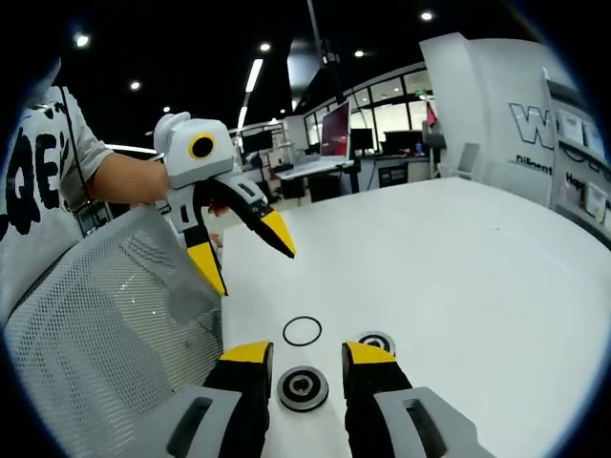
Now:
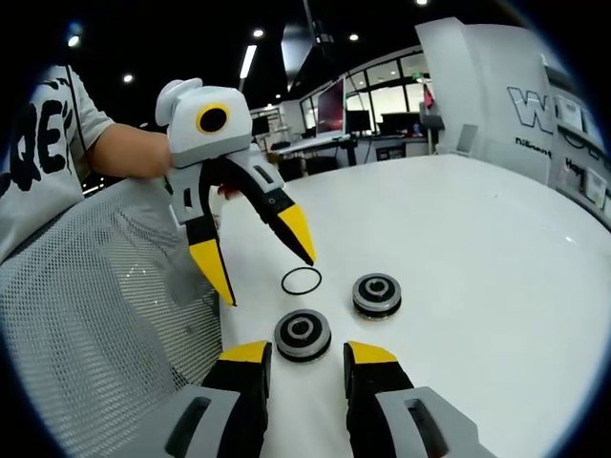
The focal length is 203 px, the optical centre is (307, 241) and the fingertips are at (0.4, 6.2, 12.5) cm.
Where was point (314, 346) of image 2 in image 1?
[313, 400]
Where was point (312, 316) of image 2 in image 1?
[312, 373]
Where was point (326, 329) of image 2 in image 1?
[324, 384]
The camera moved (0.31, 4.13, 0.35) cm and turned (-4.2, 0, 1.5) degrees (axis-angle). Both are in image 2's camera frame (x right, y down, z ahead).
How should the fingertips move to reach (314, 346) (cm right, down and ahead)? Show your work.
Match in image 1: (313, 400)
Lens distortion: too large to triangulate
Estimated depth ≈ 12.4 cm
Right of the camera ≈ 0.4 cm
Down from the camera ≈ 7.1 cm
Offset = (right, down, depth) − fingertips = (0.4, 7.1, 12.4) − (0.4, 6.2, 12.5) = (0.0, 0.9, -0.1) cm
Between the fingers? yes
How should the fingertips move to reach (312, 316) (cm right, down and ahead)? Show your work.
Match in image 1: (312, 373)
Lens distortion: too large to triangulate
Estimated depth ≈ 14.6 cm
Right of the camera ≈ 0.4 cm
Down from the camera ≈ 5.6 cm
Offset = (right, down, depth) − fingertips = (0.4, 5.6, 14.6) − (0.4, 6.2, 12.5) = (0.0, -0.6, 2.1) cm
Between the fingers? no
